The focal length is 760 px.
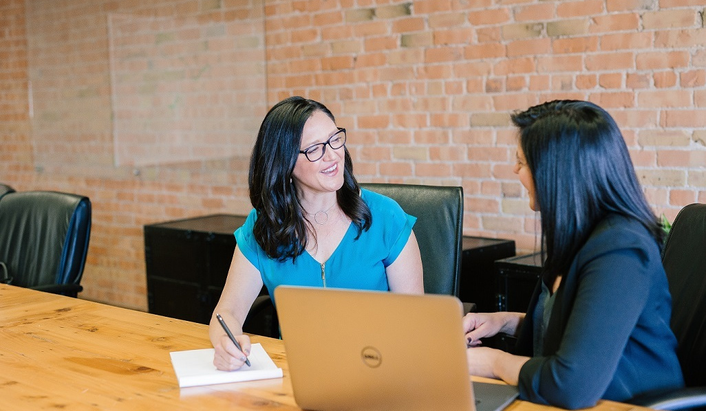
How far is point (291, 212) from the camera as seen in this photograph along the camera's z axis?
2.11 metres

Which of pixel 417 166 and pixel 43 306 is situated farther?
pixel 417 166

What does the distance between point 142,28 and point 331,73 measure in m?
1.42

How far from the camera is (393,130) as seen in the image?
11.8ft

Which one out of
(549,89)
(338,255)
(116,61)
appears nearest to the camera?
(338,255)

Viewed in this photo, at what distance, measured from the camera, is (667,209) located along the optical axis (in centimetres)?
286

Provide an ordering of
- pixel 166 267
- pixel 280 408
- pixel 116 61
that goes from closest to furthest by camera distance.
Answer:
1. pixel 280 408
2. pixel 166 267
3. pixel 116 61

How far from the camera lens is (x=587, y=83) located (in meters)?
2.97

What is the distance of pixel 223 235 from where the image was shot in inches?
140

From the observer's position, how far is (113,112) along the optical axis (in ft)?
15.6

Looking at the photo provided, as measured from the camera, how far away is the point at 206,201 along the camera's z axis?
4359 mm

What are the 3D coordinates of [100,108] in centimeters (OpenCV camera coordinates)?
(-161, -62, 484)

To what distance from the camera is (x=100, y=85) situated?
15.8 ft

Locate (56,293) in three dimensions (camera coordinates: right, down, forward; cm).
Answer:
(-113, 33, 290)

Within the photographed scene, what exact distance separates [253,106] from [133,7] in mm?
1134

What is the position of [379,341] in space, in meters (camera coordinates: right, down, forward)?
(0.04, 0.22, 1.20)

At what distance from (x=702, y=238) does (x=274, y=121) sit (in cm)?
110

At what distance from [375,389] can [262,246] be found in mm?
895

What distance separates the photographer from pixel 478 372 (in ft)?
4.86

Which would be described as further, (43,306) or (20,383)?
(43,306)

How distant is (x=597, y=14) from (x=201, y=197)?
243cm

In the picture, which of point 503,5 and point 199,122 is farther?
point 199,122

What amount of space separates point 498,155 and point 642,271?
1976mm
